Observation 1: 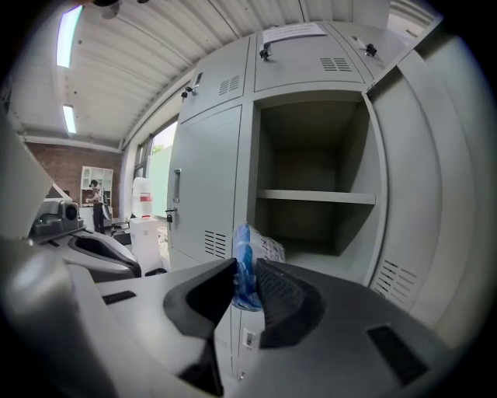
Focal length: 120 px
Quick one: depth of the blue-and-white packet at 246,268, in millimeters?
107 mm

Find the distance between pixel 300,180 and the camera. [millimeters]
548 mm

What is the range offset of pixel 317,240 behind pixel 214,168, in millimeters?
249 mm

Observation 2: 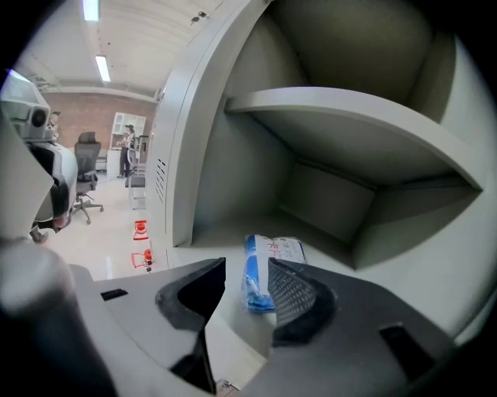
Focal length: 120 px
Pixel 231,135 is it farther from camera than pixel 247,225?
No

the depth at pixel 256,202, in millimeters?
311 mm

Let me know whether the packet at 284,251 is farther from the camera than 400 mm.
No

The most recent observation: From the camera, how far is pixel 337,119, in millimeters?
90 mm

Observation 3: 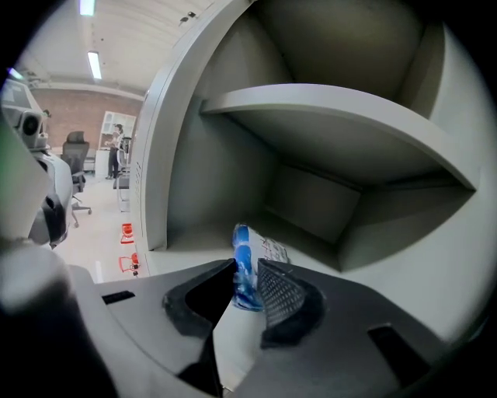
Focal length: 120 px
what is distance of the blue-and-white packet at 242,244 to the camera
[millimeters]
130 mm

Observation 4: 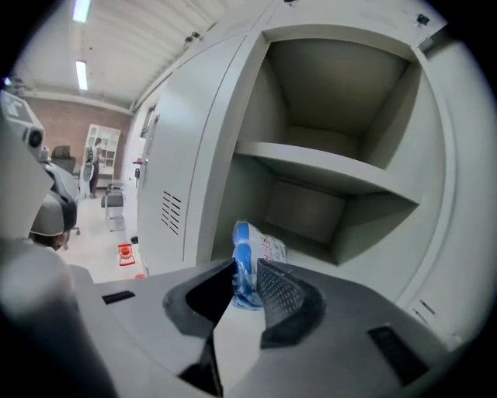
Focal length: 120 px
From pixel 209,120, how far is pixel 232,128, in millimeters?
32 mm

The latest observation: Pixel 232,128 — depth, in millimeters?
132 mm

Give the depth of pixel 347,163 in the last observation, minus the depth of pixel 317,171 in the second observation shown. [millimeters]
-263 mm

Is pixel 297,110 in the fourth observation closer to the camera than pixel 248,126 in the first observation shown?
No

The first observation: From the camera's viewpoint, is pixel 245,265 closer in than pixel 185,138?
Yes

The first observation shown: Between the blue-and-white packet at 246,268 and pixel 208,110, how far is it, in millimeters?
395 mm

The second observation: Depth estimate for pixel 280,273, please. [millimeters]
77 mm

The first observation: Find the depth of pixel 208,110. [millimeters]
288 mm

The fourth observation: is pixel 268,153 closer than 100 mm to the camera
No

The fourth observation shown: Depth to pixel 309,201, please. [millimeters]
443 mm

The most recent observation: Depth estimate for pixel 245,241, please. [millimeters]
133 mm

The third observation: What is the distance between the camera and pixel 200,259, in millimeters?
147 mm

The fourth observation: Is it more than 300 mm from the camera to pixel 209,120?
No

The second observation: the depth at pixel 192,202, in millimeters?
131 mm

